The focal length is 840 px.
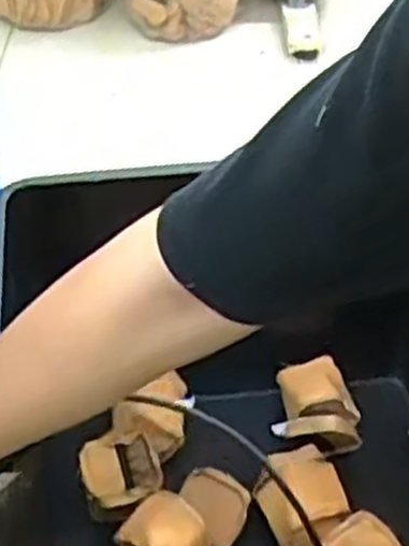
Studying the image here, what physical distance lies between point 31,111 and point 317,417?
955 mm

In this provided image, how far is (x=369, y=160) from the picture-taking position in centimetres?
29.0

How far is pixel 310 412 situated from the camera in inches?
39.11

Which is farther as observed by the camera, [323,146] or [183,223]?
[183,223]

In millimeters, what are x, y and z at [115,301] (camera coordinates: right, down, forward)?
(-40, 13, 377)

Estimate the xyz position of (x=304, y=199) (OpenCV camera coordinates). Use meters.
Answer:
(0.037, -0.027, 0.313)

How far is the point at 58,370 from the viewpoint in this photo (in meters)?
0.39

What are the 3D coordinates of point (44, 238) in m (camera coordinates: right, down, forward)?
(-0.160, -0.035, 0.834)

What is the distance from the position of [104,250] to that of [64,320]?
3.7 centimetres

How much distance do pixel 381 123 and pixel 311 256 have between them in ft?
0.21

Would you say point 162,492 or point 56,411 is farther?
point 162,492

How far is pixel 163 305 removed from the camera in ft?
1.22

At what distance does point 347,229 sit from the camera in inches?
12.38

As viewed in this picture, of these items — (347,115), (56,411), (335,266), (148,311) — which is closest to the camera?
(347,115)

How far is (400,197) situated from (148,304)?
13.0cm

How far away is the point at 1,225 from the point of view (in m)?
0.78

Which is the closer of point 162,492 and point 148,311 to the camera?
point 148,311

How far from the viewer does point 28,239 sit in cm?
83.1

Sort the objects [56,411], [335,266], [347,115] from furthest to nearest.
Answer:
1. [56,411]
2. [335,266]
3. [347,115]

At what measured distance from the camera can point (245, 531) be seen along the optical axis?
917 millimetres

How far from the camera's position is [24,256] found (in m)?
0.84

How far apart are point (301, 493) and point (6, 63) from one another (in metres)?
1.14

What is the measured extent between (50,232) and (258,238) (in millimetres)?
534
